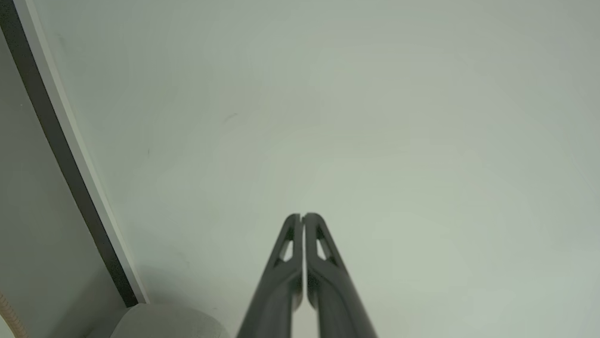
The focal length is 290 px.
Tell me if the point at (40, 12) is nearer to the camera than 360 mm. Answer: No
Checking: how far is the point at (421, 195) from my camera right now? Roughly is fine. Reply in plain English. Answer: 628 mm, roughly.
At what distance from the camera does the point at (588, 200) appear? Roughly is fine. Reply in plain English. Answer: The camera is 616 mm from the point at (588, 200).
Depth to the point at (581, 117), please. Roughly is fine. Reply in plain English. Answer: 543 mm.
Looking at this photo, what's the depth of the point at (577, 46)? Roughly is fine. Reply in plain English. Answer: Estimated at 493 mm.
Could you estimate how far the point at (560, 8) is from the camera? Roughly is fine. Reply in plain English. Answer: Close to 471 mm.
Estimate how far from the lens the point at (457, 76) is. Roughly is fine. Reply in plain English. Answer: Around 522 mm.
